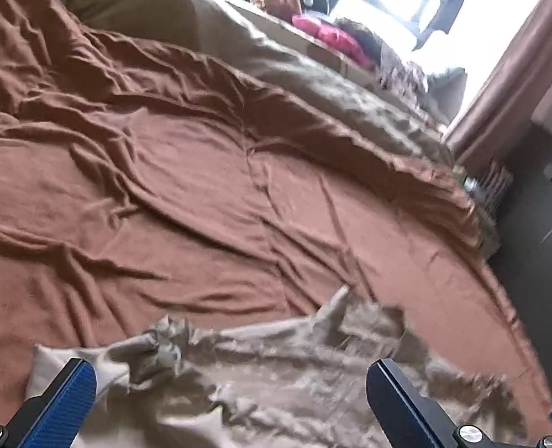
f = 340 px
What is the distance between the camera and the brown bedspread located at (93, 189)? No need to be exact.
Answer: 34 centimeters
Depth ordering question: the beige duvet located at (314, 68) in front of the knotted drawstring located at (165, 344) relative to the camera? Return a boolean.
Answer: false
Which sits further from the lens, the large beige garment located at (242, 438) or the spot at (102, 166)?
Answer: the spot at (102, 166)
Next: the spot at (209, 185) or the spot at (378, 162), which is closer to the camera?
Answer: the spot at (209, 185)
